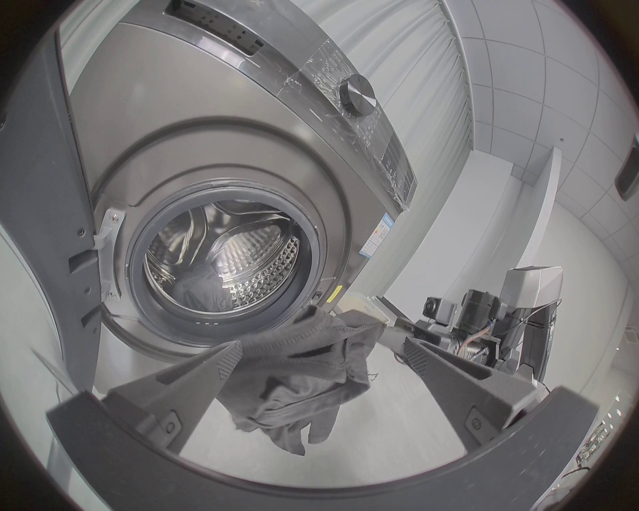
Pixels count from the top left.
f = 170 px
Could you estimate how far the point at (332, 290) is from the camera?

Depth: 41 centimeters.

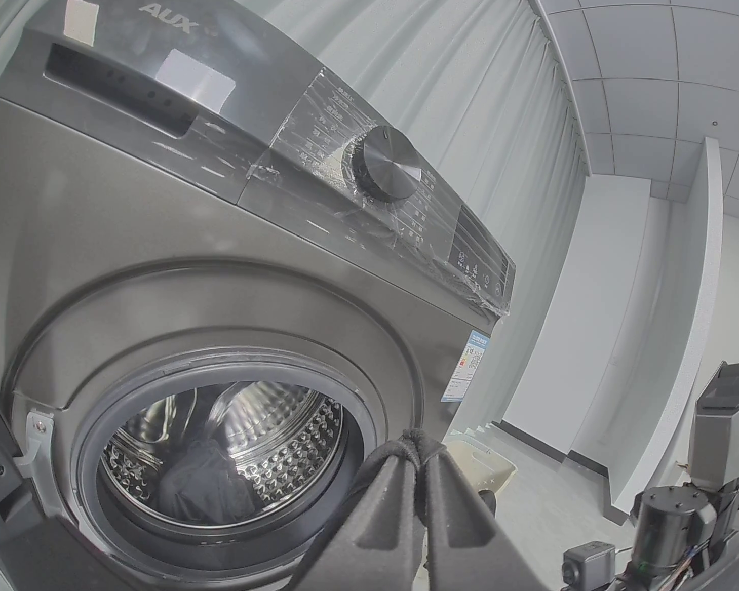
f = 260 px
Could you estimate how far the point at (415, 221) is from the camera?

Depth: 22 centimeters.

